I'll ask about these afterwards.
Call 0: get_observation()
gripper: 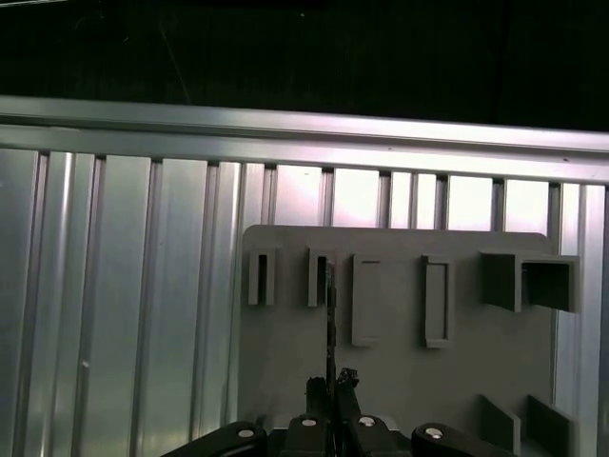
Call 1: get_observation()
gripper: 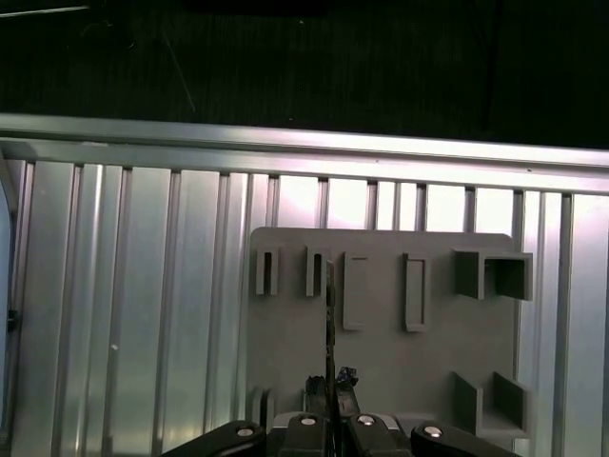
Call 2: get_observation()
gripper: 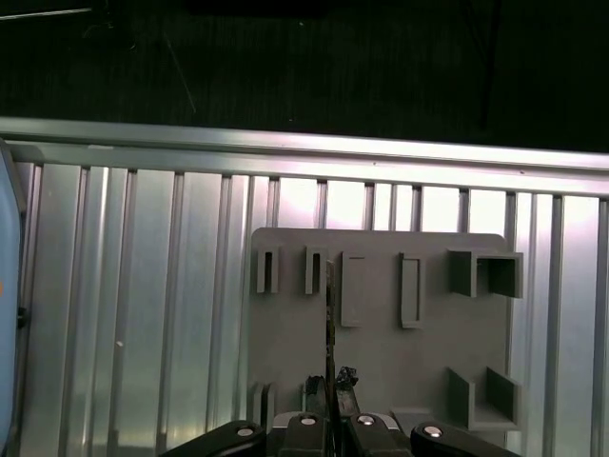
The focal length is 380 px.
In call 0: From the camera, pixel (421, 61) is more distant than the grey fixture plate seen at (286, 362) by 0.81 meters.
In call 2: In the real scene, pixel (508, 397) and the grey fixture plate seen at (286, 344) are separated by 0.17 meters, point to point.
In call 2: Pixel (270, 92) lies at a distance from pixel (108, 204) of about 0.89 meters.
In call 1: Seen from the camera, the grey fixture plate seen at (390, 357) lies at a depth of 0.29 meters.
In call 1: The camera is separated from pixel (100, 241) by 0.30 meters.
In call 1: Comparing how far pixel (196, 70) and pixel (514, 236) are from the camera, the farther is pixel (196, 70).
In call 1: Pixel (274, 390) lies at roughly 0.29 meters from the camera.
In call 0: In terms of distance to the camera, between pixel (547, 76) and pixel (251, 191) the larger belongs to pixel (547, 76).
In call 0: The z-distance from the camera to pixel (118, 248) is 0.26 meters.
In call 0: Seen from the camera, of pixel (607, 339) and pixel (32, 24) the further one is pixel (32, 24).
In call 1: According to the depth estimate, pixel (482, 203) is 0.30 meters from the camera.
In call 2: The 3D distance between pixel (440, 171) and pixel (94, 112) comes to 1.11 meters.
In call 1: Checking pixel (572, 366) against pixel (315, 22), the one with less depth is pixel (572, 366).
